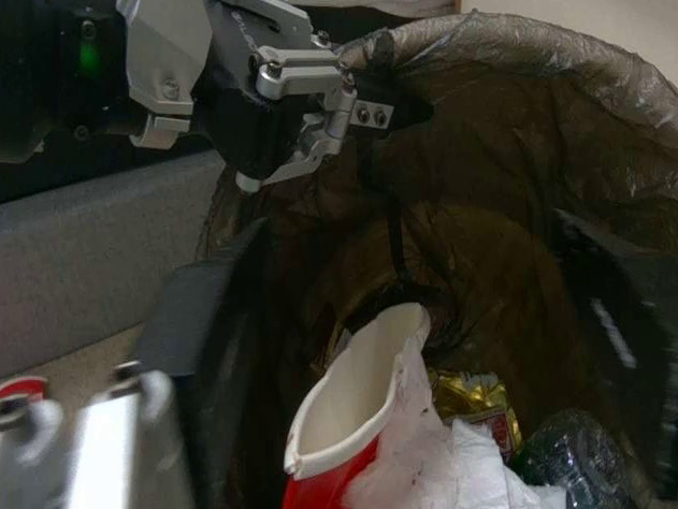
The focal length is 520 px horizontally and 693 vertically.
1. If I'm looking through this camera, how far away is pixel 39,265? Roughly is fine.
Pixel 39,265 sits about 65 centimeters away.
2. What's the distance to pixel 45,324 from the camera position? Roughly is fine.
Maybe 68 centimeters.
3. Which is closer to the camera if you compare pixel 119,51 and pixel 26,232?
That's pixel 119,51.
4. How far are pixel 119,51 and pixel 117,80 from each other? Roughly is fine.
About 1 centimeter.
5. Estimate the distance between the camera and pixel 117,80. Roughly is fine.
It's roughly 21 centimeters from the lens.
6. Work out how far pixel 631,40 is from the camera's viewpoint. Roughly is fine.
Pixel 631,40 sits about 44 centimeters away.
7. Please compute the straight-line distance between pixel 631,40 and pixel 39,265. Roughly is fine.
Roughly 67 centimeters.
